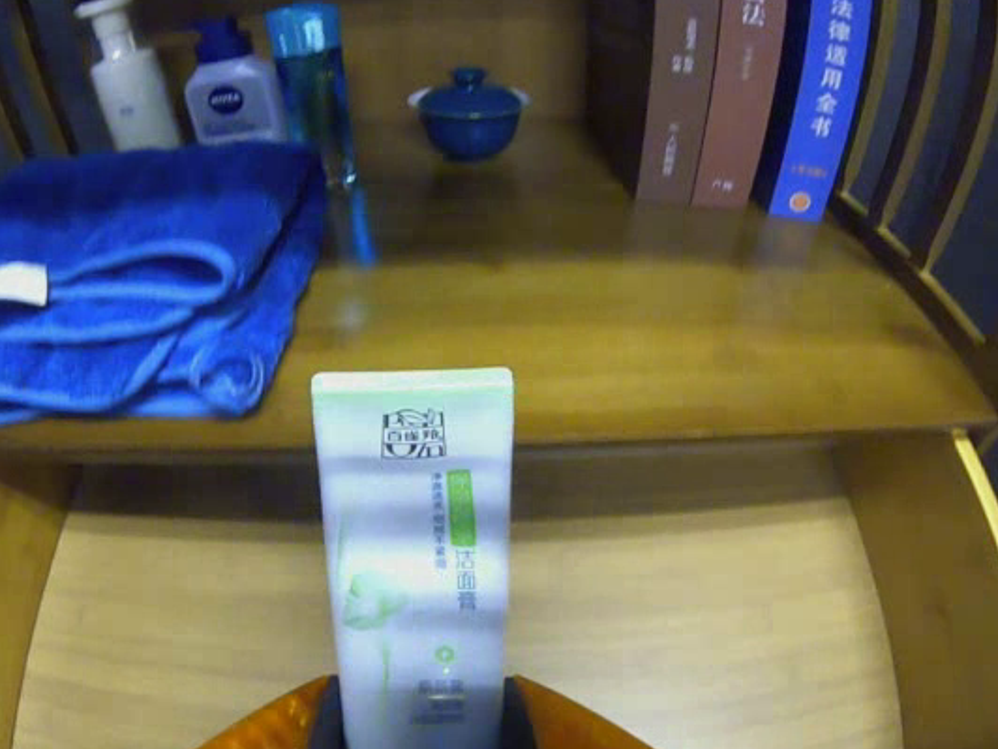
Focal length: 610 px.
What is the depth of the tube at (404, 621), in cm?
13.0
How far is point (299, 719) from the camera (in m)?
0.118
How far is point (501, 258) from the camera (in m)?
0.288
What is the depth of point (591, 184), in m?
0.338
